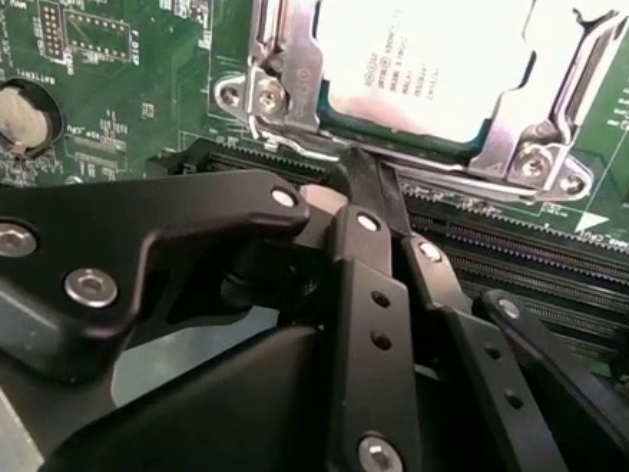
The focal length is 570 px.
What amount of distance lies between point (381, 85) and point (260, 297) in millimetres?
60

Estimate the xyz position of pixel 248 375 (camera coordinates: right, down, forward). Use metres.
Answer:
(-0.009, 0.019, 0.079)

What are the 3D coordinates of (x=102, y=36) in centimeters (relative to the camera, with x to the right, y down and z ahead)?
(-6.0, -5.6, 15.8)

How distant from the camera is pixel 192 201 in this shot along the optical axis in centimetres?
9.9

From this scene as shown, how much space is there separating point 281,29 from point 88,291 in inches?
3.50

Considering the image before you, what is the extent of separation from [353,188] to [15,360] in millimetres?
84

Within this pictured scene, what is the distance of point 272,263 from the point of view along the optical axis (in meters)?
0.112

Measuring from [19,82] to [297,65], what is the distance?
0.091 m

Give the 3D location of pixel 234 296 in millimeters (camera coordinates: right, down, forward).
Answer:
(-16, 12, 114)

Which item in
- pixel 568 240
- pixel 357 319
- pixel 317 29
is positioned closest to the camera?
pixel 357 319

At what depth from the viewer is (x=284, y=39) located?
138 mm

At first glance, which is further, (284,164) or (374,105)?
(284,164)

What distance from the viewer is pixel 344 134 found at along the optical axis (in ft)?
0.490

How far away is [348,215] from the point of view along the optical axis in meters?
0.120

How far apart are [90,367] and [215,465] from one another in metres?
0.021

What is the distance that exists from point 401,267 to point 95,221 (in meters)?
0.066

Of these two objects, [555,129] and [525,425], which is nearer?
[525,425]

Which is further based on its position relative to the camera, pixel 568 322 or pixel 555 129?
pixel 568 322

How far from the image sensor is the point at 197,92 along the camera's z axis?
0.526 feet

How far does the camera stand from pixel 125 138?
0.176 meters

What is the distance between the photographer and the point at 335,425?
68 millimetres

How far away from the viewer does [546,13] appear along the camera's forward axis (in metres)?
0.120

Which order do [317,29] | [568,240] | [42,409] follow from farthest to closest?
[568,240] > [317,29] > [42,409]
